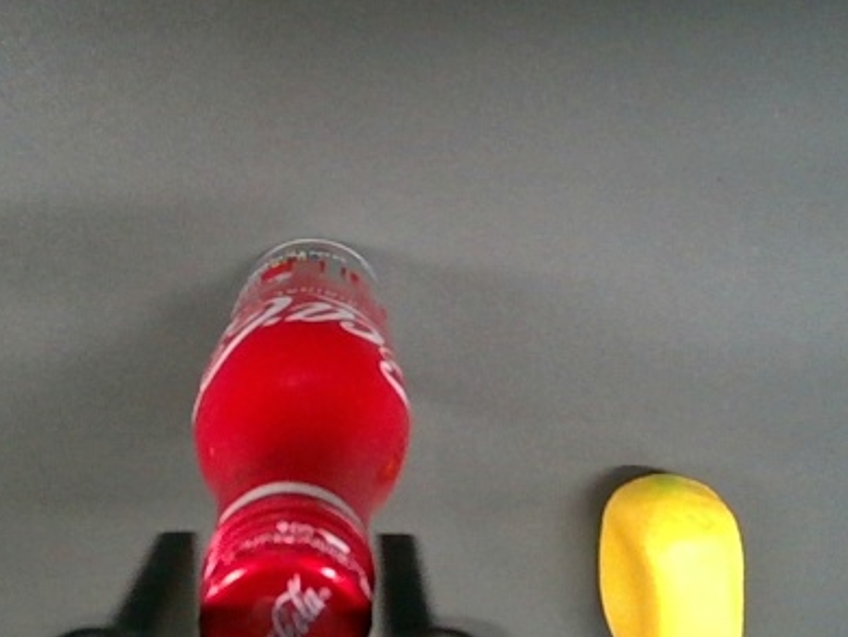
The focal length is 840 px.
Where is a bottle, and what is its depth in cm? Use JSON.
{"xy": [301, 420], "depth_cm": 16.8}
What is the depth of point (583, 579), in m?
0.328
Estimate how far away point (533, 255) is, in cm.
29.7
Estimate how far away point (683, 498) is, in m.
0.289
